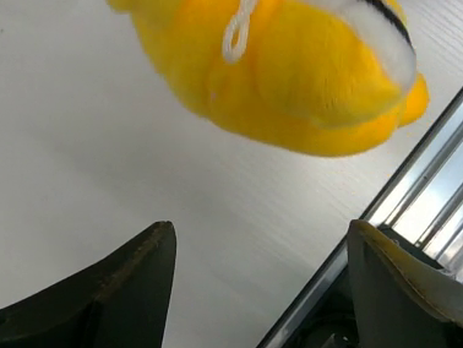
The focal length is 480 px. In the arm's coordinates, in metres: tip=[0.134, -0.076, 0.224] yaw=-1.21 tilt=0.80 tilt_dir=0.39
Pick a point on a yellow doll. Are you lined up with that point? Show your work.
Yellow doll: pixel (270, 23)
Where the gripper would land if it went straight down: (271, 178)
Offset right in the picture ≈ 0.005 m
Offset up in the picture ≈ 0.058 m
Picture right, in the arm's axes = (cos(yaw), sin(yaw)) = (cos(-1.21), sin(-1.21)) = (0.353, -0.936)
Picture up, in the arm's axes = (-sin(yaw), cos(yaw)) = (0.936, 0.353)
Move = offset right * picture right + offset up * picture up = 0.005 * (0.353, -0.936) + 0.058 * (0.936, 0.353) = (0.056, 0.016) m
Target = tip + move = (0.134, -0.076) + (0.056, 0.016) = (0.190, -0.060) m
Distance to move = sqrt(0.056^2 + 0.016^2) = 0.058 m
Lined up (within 0.02 m)? 0.058 >= 0.02, so no
